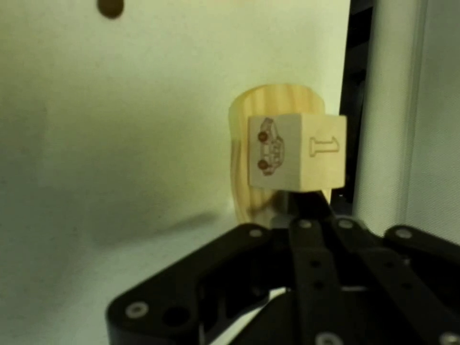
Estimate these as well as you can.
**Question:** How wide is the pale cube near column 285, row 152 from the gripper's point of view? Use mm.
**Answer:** About 43mm

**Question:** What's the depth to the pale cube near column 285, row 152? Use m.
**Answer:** About 0.145m

